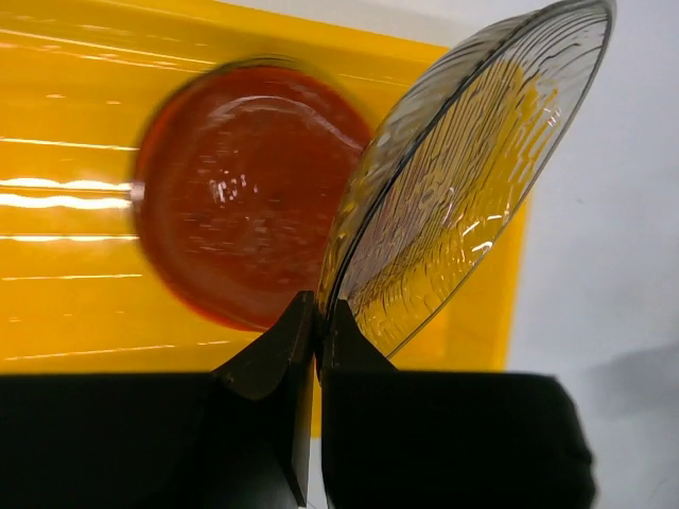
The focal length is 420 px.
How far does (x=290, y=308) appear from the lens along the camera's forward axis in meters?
0.128

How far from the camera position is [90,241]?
249 mm

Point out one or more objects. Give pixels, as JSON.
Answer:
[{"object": "see-through ribbed plate", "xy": [467, 180]}]

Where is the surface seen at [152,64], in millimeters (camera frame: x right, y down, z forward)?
(-109, -113, 240)

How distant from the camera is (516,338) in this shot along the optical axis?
15.71 inches

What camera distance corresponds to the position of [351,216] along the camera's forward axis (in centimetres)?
11.3

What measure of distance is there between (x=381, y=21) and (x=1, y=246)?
0.908 feet

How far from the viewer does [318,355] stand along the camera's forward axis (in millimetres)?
113

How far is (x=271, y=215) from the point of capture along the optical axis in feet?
0.765

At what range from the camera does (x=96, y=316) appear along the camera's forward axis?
0.849 ft

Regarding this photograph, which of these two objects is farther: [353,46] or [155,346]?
[155,346]

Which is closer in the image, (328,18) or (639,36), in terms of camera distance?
(328,18)

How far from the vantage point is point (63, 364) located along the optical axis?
257mm

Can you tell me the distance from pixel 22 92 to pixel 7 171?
4.3 cm

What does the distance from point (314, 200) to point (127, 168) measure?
115 millimetres

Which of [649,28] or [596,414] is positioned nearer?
[649,28]

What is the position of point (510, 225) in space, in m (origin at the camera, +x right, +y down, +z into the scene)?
(0.124, -0.024, 0.302)

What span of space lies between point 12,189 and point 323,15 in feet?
0.704
